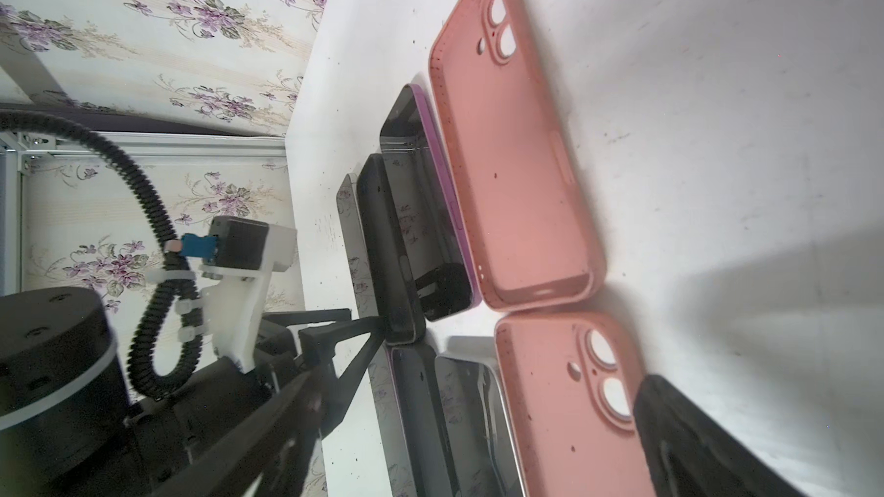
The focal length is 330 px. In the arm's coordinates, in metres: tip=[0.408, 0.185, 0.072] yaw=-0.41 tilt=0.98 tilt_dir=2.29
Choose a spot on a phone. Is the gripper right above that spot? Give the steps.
Phone: pixel (350, 237)
Going straight down, the gripper lands at: (591, 329)
Error right in the image: about -0.300 m
Error up in the image: about -0.015 m, ignoring height (the point only appears above the landing spot because of the viewpoint)
Image right, in the arm's axes = (cos(yaw), sin(yaw)) = (cos(-0.41), sin(-0.41)) = (0.917, -0.399)
Image up, in the arm's axes = (-sin(yaw), cos(yaw)) = (0.399, 0.917)
Move = error right * image right + error up * image up = -0.300 * (0.917, -0.399) + (-0.015) * (0.399, 0.917) = (-0.281, 0.106) m
Target = tip + move = (0.408, 0.185) + (-0.281, 0.106) = (0.127, 0.291) m
Length of the move = sqrt((-0.281)^2 + 0.106^2) = 0.300 m
Lined up (within 0.02 m)? 0.300 >= 0.02, so no
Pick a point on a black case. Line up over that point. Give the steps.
Black case: pixel (389, 237)
Going straight down, the gripper lands at: (591, 329)
Error right in the image: about -0.191 m
Error up in the image: about 0.003 m
Image right, in the arm's axes = (cos(yaw), sin(yaw)) = (cos(-0.41), sin(-0.41)) = (0.917, -0.399)
Image up, in the arm's axes = (-sin(yaw), cos(yaw)) = (0.399, 0.917)
Move = error right * image right + error up * image up = -0.191 * (0.917, -0.399) + 0.003 * (0.399, 0.917) = (-0.174, 0.079) m
Target = tip + move = (0.408, 0.185) + (-0.174, 0.079) = (0.234, 0.264) m
Length of the move = sqrt((-0.174)^2 + 0.079^2) = 0.191 m
Lined up already (within 0.02 m)? 0.191 >= 0.02, so no
